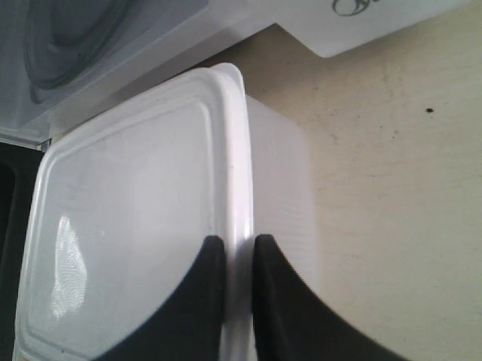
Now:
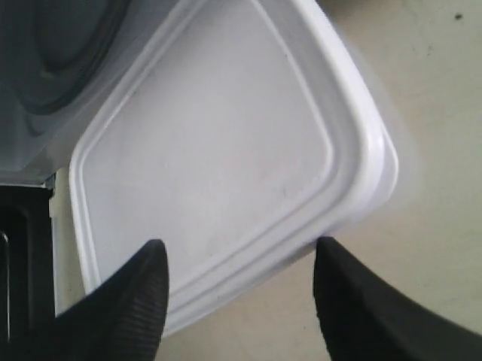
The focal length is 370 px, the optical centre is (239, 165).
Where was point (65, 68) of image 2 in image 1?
[69, 46]
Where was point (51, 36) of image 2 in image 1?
[65, 8]
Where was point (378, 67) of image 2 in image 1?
[346, 134]
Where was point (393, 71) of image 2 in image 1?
[358, 143]
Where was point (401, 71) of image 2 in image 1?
[364, 147]
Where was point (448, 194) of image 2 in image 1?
[373, 284]
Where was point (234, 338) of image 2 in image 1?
hidden
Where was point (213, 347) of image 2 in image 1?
hidden
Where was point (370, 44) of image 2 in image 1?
[344, 109]
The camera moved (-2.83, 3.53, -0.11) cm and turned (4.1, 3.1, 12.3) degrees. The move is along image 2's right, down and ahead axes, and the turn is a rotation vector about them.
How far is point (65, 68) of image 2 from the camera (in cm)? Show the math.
In image 1: (69, 46)
Lens distortion: small
Corrected for the turn = (69, 46) rotated by (-4.1, -3.1, -12.3) degrees = (28, 113)
Parallax in y = 113 - 68 = 45 px
Pixels from centre = 113 - 165 = -52 px
Depth = (focal length * move down - pixels from centre * move ahead) / parallax = (370 * 3.53 - (-52) * (-0.11)) / 45 = (1306.1 - 5.72) / 45 = 1300.38 / 45 = 28.9 cm
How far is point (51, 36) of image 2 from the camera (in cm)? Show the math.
In image 1: (65, 8)
Lens distortion: small
Corrected for the turn = (65, 8) rotated by (-4.1, -3.1, -12.3) degrees = (17, 77)
Parallax in y = 77 - 36 = 41 px
Pixels from centre = 77 - 165 = -88 px
Depth = (focal length * move down - pixels from centre * move ahead) / parallax = (370 * 3.53 - (-88) * (-0.11)) / 41 = (1306.1 - 9.68) / 41 = 1296.42 / 41 = 31.6 cm
